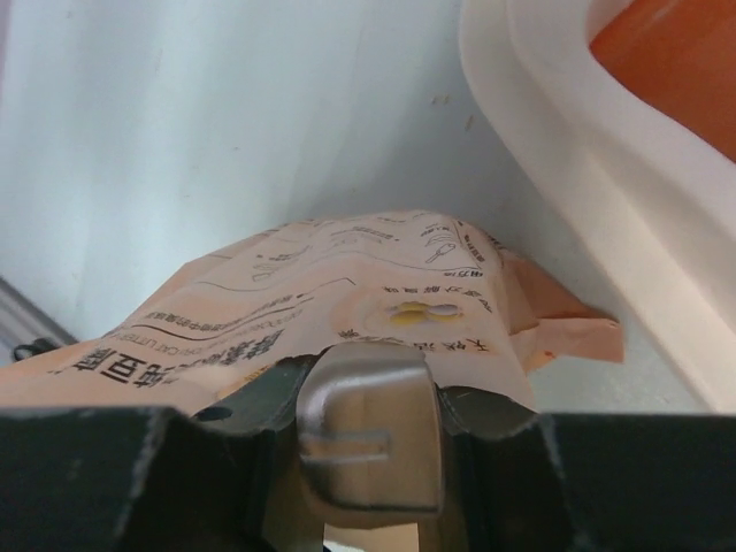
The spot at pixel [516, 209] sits 28.6 cm from the camera.
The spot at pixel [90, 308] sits 48.9 cm from the camera.
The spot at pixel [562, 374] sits 28.6 cm from the camera.
